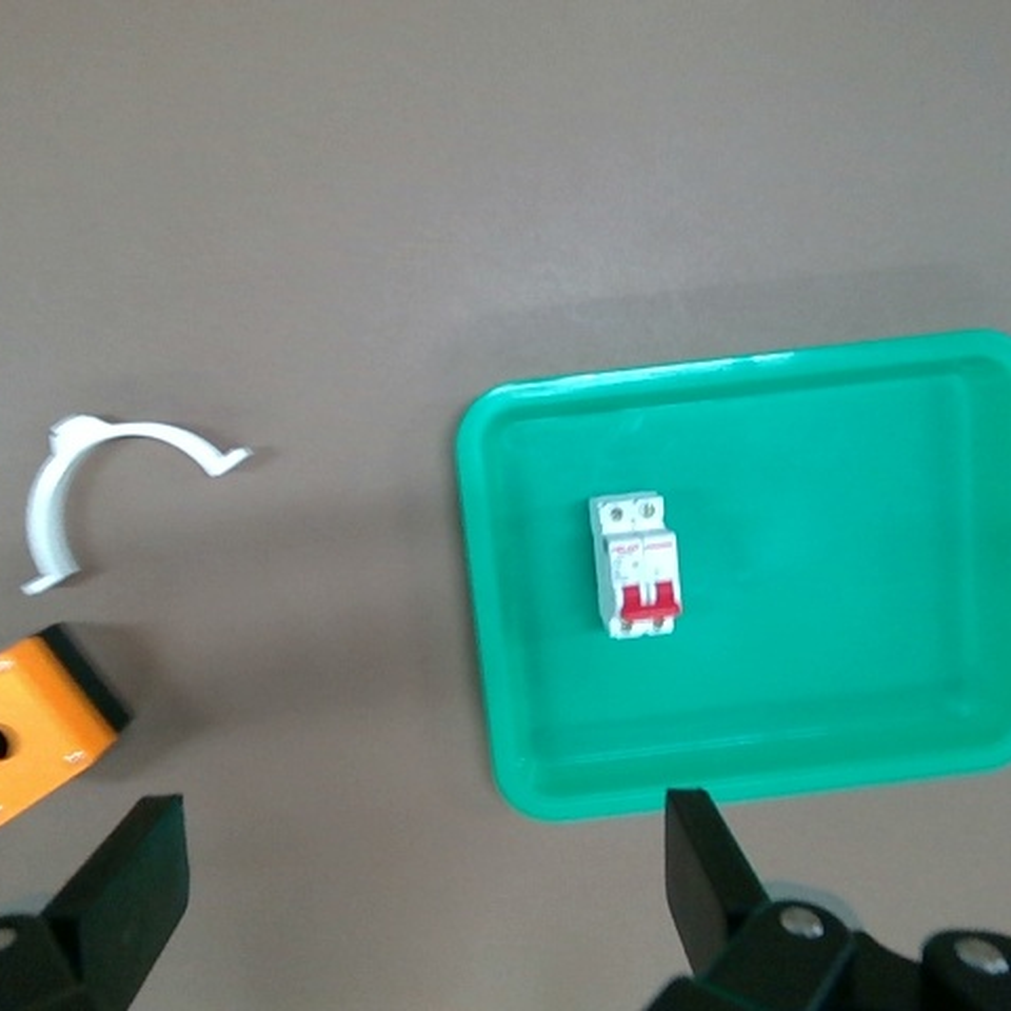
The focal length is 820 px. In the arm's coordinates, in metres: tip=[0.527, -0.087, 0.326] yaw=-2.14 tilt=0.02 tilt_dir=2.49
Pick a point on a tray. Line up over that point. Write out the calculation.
Tray: pixel (517, 632)
Where the gripper would land: (456, 536)
Error right in the picture ≈ 0.036 m
Error up in the picture ≈ -0.059 m
Picture right, in the arm's axes = (cos(yaw), sin(yaw)) = (cos(-2.14), sin(-2.14)) = (-0.539, -0.842)
Picture up, in the arm's axes = (-sin(yaw), cos(yaw)) = (0.842, -0.539)
Move = error right * picture right + error up * picture up = 0.036 * (-0.539, -0.842) + (-0.059) * (0.842, -0.539) = (-0.069, 0.001) m
Target = tip + move = (0.527, -0.087) + (-0.069, 0.001) = (0.458, -0.086) m
Length of the move = sqrt((-0.069)^2 + 0.001^2) = 0.069 m
Lined up before the move (within 0.02 m)? 0.069 >= 0.02, so no
